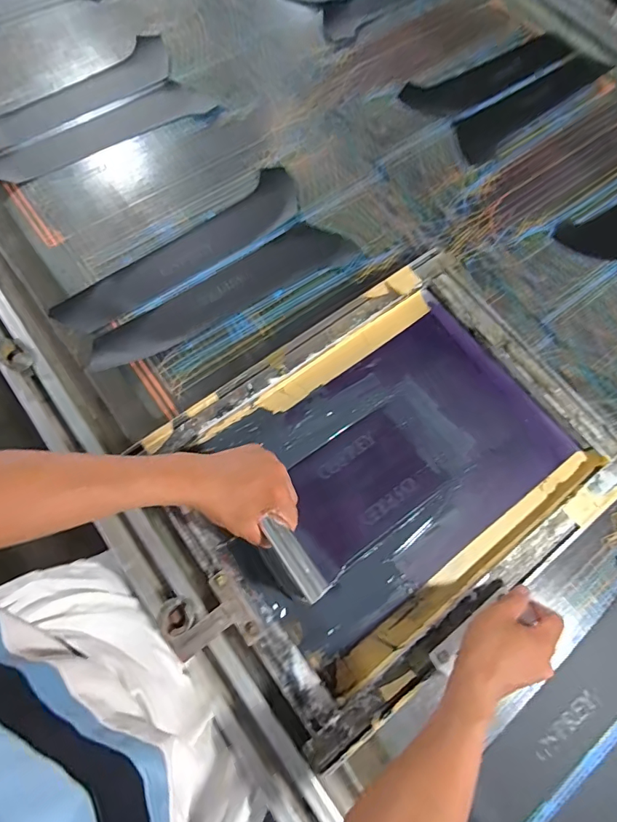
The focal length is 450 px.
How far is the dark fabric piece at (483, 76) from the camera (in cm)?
89.5
